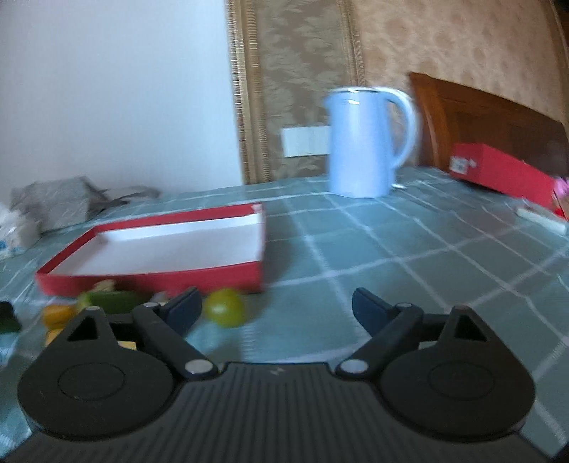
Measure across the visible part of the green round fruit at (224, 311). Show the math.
Real span ≈ 3.3 cm
Edges: (223, 288), (225, 328)
Apparent span = √((225 - 223)² + (328 - 288)²) = 40 px
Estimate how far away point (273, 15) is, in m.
0.63
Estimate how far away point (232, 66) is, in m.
0.66
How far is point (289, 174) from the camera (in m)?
0.81
